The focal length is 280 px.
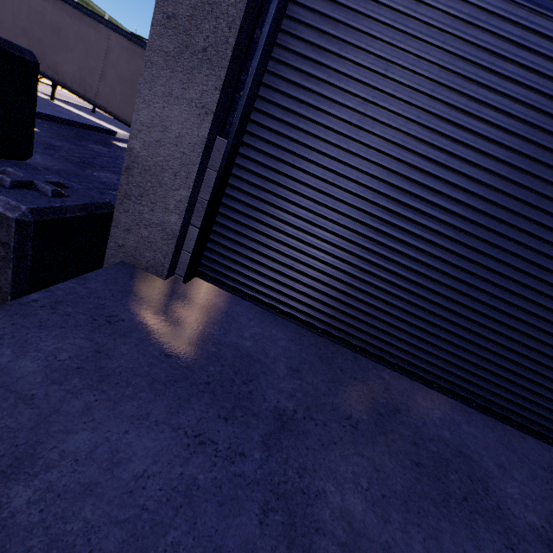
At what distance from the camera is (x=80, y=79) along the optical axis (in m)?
10.5

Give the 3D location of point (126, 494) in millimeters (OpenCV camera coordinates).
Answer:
(-663, 966, 1224)

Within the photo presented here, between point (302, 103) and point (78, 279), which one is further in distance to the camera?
point (302, 103)

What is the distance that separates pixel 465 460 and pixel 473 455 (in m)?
0.16

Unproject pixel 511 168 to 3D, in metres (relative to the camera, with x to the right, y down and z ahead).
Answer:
(2.02, -0.93, 2.38)

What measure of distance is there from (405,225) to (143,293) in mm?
2557

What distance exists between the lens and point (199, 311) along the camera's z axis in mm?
2652

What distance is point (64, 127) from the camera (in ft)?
37.2

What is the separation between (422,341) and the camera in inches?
118

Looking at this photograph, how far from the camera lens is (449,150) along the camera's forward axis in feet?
7.93

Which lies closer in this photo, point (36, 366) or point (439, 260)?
point (36, 366)

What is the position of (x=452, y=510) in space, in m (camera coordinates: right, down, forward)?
(1.17, 1.55, 1.84)

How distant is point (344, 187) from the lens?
2658 millimetres

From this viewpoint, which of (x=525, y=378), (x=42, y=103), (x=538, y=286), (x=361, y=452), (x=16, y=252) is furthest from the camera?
(x=42, y=103)

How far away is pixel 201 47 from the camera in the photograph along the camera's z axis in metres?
2.18

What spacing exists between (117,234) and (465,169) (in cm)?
334

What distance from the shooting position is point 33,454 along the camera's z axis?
47.9 inches

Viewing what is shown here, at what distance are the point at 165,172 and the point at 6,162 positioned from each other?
156 centimetres

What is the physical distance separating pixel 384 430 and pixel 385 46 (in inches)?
124

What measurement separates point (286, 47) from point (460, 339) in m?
3.27

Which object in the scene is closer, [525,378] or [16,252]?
[16,252]

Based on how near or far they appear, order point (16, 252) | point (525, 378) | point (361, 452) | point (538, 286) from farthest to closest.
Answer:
point (525, 378)
point (538, 286)
point (16, 252)
point (361, 452)

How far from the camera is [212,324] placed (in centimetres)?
256
